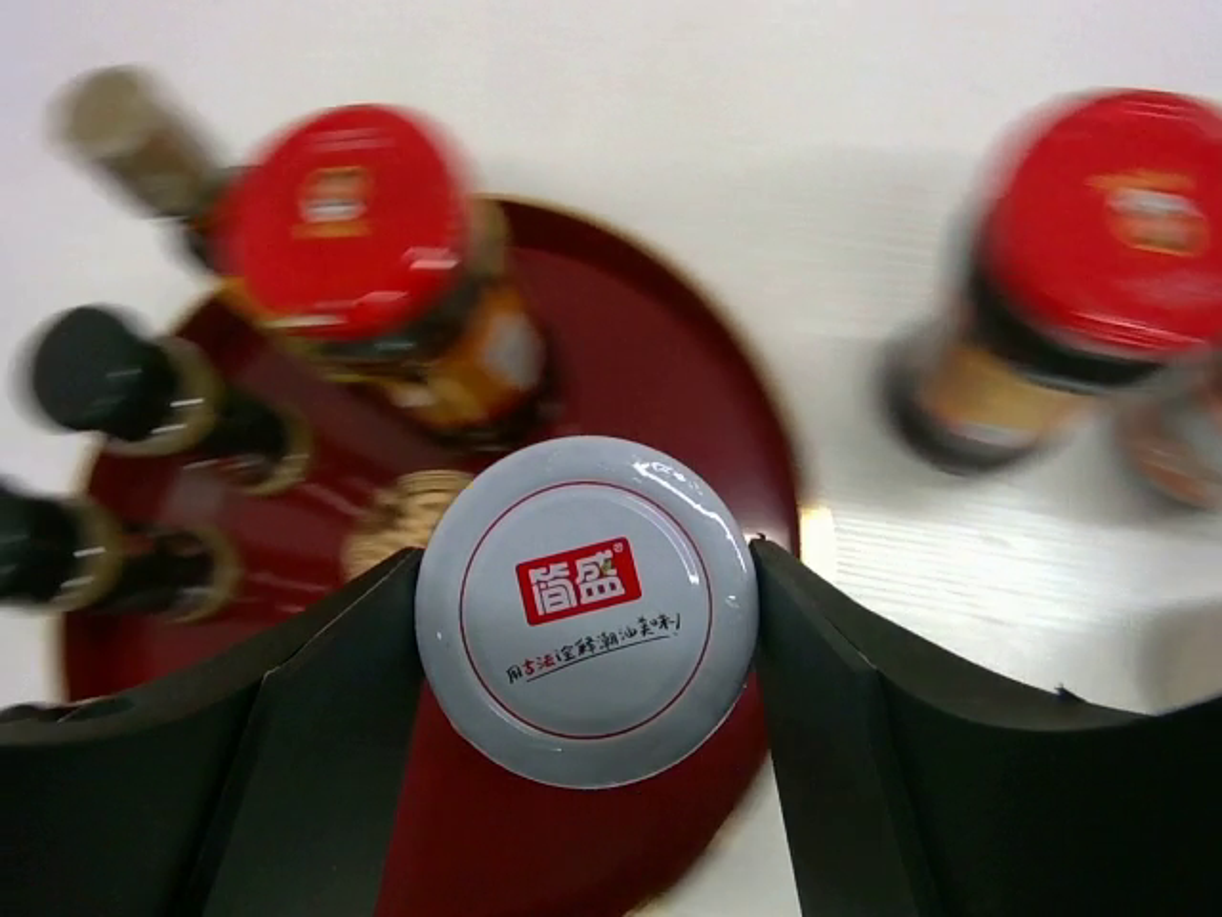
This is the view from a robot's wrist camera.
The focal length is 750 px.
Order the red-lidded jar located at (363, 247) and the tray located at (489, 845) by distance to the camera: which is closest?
red-lidded jar
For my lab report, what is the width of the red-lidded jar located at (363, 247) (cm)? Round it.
6
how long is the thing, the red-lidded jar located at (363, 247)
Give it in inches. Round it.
5
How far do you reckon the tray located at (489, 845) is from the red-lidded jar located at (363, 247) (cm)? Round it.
21
